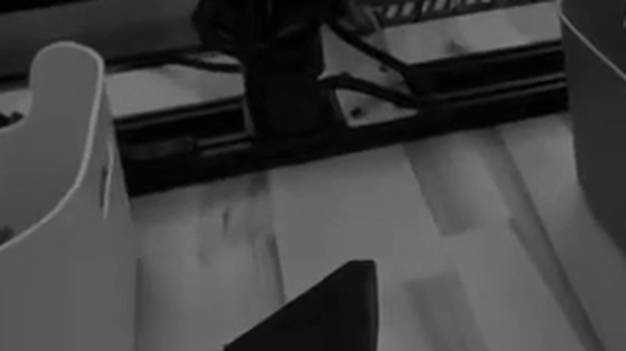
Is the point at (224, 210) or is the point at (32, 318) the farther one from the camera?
The point at (224, 210)

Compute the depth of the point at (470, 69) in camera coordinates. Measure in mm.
529 mm

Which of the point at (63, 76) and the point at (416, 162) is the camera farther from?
The point at (416, 162)

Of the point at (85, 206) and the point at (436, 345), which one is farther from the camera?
The point at (436, 345)

